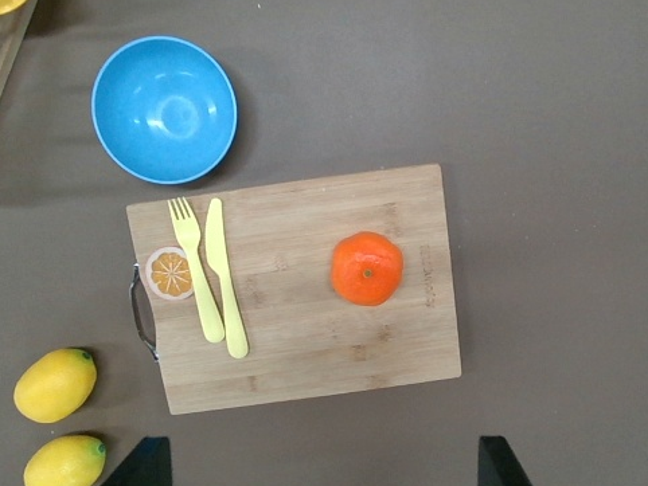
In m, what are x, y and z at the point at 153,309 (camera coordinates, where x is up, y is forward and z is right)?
(-0.071, 0.568, -0.181)

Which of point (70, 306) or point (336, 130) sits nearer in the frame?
point (336, 130)

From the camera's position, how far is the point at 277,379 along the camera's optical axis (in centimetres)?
57.6

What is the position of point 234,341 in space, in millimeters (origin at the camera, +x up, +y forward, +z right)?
(-107, 566, -95)

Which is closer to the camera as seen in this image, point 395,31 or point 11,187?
point 395,31

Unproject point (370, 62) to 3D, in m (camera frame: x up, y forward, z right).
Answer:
(0.186, 0.535, 0.048)

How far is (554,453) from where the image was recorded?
593 millimetres

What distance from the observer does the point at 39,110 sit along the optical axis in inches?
21.79

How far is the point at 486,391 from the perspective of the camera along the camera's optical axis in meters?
0.584

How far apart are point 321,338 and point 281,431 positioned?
12.7 cm

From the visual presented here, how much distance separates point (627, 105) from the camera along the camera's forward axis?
0.532m

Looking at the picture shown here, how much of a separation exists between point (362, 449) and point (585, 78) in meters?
0.478

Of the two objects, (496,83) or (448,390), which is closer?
(496,83)

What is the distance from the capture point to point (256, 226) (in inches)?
21.66

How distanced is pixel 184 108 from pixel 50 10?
0.164 metres

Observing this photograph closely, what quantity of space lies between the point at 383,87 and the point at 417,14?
81 millimetres

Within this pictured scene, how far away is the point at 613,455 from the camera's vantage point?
1.939 ft

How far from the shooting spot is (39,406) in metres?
0.539

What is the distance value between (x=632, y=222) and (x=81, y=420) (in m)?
0.658

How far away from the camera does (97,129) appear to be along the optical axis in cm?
50.0

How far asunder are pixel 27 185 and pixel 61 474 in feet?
0.999
